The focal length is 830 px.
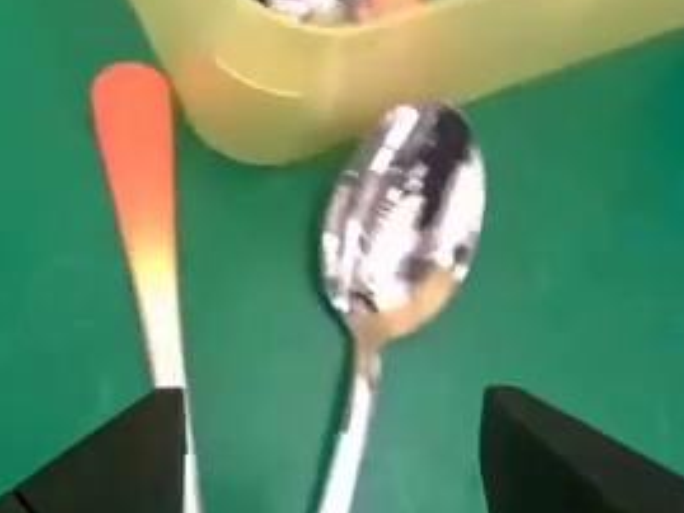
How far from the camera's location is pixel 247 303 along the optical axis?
0.605 ft

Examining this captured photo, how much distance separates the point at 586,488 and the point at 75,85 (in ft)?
0.512

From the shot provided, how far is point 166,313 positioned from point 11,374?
0.035 metres

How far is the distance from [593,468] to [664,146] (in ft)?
0.559

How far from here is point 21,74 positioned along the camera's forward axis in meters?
0.189

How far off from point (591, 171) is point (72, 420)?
144 mm

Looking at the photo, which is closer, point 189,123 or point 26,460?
point 26,460

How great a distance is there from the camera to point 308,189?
199mm

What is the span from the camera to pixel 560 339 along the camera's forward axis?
0.203 m

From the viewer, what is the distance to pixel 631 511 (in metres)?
0.073

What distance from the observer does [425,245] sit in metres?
0.182

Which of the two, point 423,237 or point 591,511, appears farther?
point 423,237

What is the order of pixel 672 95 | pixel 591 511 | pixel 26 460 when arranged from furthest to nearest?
1. pixel 672 95
2. pixel 26 460
3. pixel 591 511

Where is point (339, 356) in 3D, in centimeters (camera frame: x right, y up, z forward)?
(-0.1, -2.3, 18.6)

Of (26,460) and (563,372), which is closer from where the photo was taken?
(26,460)

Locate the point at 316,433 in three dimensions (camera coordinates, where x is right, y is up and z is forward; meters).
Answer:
(-0.006, -0.038, 0.178)

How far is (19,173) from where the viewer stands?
18.1 centimetres

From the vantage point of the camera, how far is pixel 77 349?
0.170 metres

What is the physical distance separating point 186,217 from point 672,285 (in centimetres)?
12.3

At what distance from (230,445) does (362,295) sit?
0.140ft

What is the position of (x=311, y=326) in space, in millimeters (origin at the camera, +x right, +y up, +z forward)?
(-7, -16, 186)

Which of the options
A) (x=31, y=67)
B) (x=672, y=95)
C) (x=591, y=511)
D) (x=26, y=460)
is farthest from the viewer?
(x=672, y=95)

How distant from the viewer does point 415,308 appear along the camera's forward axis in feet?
0.604
